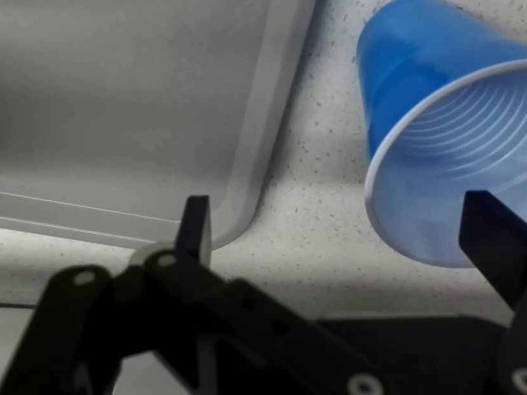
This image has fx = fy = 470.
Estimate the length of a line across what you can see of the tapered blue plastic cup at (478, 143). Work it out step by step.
Physical size ~ 9.0 cm
Edges: (425, 262), (524, 43)
Size in the image = sqrt((524 - 425)**2 + (262 - 43)**2) = 240 px
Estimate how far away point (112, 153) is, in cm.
30.7
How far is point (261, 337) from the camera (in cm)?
8.1
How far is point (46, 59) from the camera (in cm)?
26.8
